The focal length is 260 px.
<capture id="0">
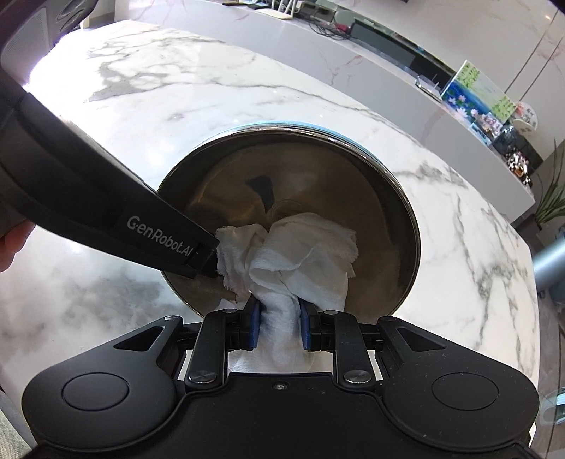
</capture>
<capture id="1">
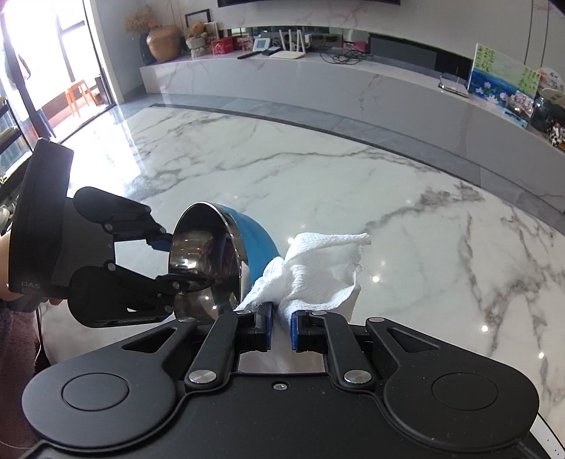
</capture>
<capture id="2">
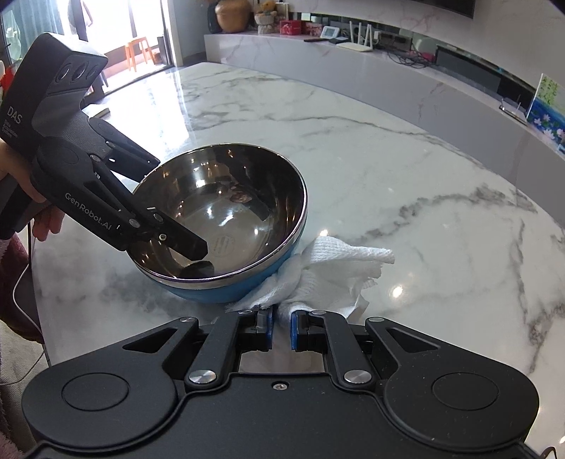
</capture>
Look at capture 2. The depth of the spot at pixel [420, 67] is 104.2 cm.
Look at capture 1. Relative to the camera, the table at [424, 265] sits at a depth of 28.1 cm.
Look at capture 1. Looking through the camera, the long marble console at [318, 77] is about 123.9 cm away.
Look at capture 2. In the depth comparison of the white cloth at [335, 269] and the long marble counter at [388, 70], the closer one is the white cloth.
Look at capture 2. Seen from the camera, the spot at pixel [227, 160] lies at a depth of 19.5 cm.
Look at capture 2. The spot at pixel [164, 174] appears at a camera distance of 19.3 cm.
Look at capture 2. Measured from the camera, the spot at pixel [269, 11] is 148.2 cm away.
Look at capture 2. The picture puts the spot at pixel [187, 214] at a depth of 20.0 cm.
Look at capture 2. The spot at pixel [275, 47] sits 150.1 cm from the camera.
